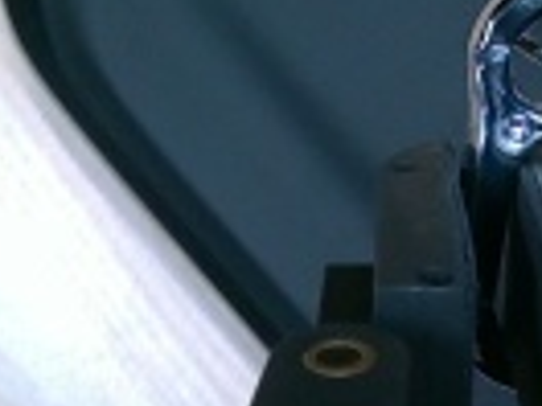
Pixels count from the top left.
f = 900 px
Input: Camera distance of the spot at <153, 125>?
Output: 30.1 centimeters
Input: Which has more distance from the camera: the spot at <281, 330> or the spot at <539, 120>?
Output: the spot at <281, 330>
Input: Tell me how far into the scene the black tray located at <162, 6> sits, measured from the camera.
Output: 30.3 centimeters
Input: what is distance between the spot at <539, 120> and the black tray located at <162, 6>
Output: 21.2 centimeters
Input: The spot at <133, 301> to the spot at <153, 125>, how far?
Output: 5.8 centimeters
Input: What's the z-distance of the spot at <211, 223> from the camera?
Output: 29.6 centimeters
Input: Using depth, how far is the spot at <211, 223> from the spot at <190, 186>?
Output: 1.4 centimeters
